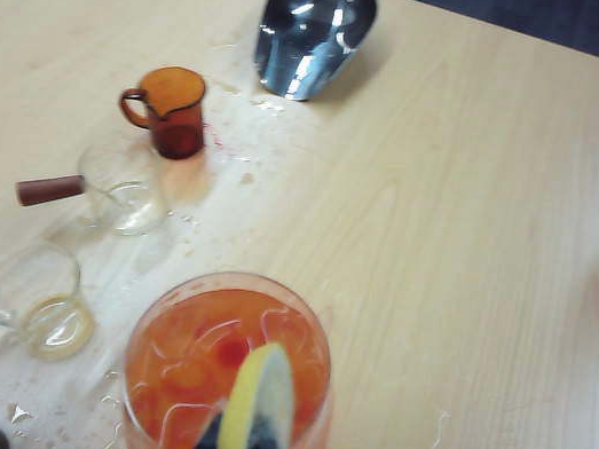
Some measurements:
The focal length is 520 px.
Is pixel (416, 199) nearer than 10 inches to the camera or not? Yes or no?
No.
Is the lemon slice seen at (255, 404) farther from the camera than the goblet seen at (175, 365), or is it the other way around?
The goblet.
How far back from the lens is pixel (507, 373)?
38.2 centimeters.
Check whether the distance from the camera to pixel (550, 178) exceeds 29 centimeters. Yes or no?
Yes.
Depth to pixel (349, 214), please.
45.9 centimeters.
